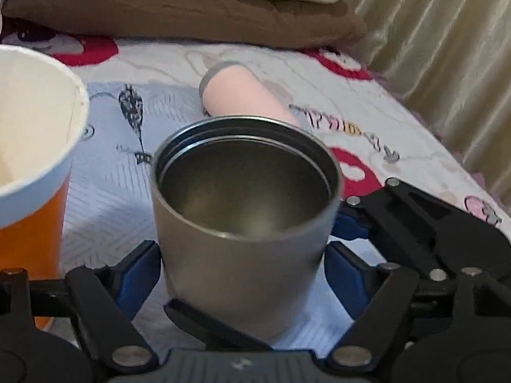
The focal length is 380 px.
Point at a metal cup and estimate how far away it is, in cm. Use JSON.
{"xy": [243, 221], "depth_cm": 17.6}
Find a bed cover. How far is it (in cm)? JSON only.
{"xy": [114, 201], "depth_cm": 26.3}
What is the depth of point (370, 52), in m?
1.169
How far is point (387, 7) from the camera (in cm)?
107.7
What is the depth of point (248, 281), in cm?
12.6
